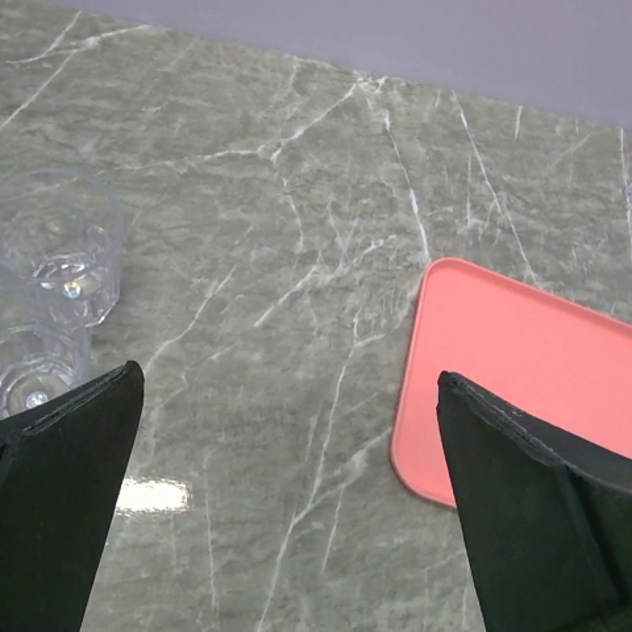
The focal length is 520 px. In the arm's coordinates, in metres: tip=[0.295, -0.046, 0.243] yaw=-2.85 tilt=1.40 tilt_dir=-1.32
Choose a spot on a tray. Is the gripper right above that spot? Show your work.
Tray: at (561, 382)
Going straight down, the gripper lands at: (214, 508)
Offset right in the picture ≈ 0.292 m
Offset up in the picture ≈ 0.121 m
Picture right, in the arm's axes = (cos(yaw), sin(yaw)) = (cos(-2.85), sin(-2.85)) = (-0.958, -0.287)
Picture up, in the arm's axes = (-sin(yaw), cos(yaw)) = (0.287, -0.958)
Move = offset right × picture right + offset up × picture up = 0.292 × (-0.958, -0.287) + 0.121 × (0.287, -0.958) = (-0.245, -0.200) m
New position = tip + move = (0.295, -0.046) + (-0.245, -0.200) = (0.050, -0.246) m
Distance to move = √((-0.245)² + (-0.200)²) = 0.316 m
Lined up (within 0.02 m)? 0.316 ≥ 0.02, so no
